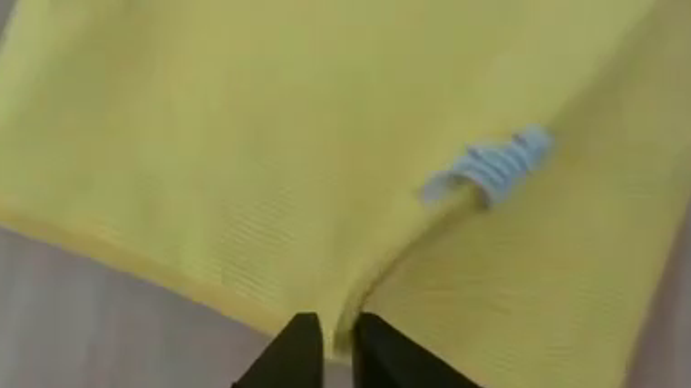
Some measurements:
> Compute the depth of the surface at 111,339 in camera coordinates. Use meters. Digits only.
0.165
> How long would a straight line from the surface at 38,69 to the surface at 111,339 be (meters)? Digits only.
0.080
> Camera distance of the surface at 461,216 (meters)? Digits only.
0.167
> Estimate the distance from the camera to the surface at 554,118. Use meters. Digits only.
0.172
